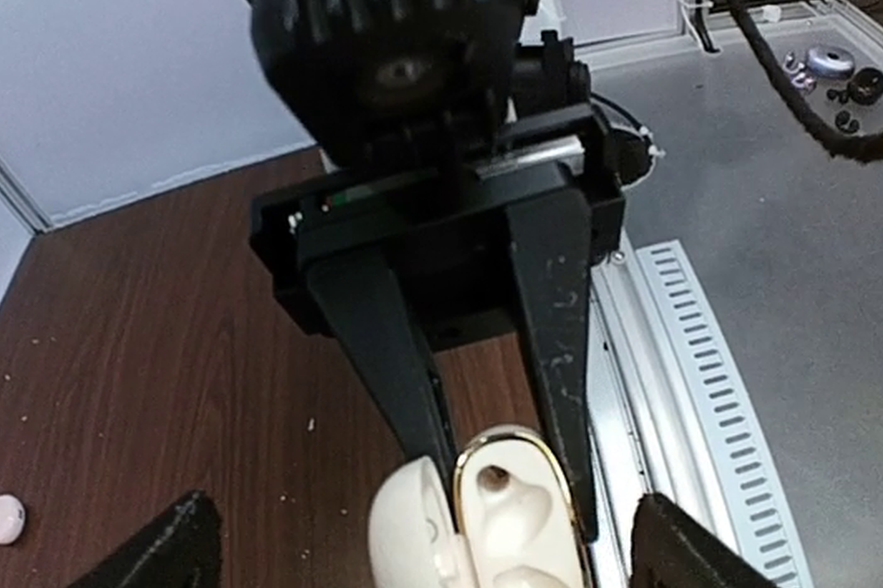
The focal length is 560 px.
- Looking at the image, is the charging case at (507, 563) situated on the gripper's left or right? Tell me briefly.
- Should be right.
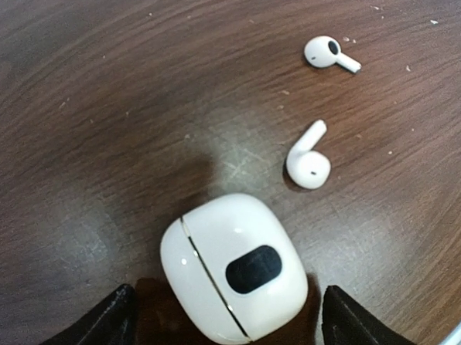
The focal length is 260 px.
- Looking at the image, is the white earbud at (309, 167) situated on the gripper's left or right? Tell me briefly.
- Should be right.
